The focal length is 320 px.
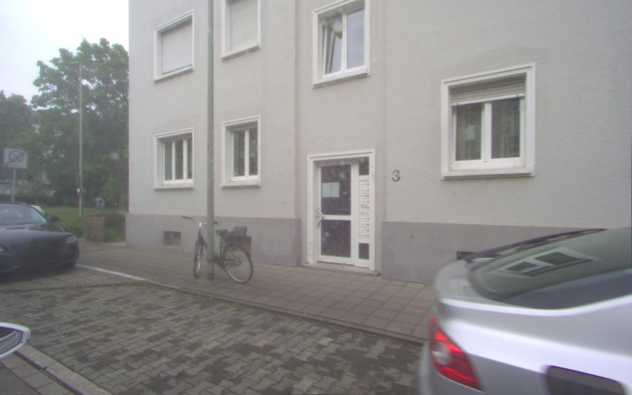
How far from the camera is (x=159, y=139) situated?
9.76 metres

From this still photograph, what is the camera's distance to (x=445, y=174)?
17.6 ft

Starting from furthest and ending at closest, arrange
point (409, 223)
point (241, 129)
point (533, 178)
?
point (241, 129) > point (409, 223) > point (533, 178)

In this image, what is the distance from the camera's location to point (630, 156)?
13.8 ft

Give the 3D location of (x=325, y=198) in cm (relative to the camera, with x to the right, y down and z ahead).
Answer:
(19, -11, 706)

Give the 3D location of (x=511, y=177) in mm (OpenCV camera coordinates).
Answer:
(2956, -386, 4908)

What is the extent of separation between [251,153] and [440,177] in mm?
4669

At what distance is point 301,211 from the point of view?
712cm

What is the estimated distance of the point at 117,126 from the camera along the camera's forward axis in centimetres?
2466

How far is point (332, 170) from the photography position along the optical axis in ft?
22.6

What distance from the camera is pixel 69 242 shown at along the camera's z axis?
6.72m

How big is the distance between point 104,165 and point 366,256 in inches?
1581

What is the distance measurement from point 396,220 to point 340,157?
1729mm

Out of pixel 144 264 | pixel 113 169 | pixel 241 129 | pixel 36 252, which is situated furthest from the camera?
pixel 113 169

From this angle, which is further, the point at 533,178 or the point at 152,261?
the point at 152,261

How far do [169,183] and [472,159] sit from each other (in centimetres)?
828

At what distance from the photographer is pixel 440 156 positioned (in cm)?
545

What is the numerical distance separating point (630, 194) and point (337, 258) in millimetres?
4677

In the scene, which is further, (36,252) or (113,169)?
(113,169)

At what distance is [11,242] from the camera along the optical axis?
5.90 m

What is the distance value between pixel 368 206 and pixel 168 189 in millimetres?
6118

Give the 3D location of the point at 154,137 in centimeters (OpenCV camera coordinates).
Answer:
(-489, -192, 977)

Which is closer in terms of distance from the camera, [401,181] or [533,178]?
[533,178]
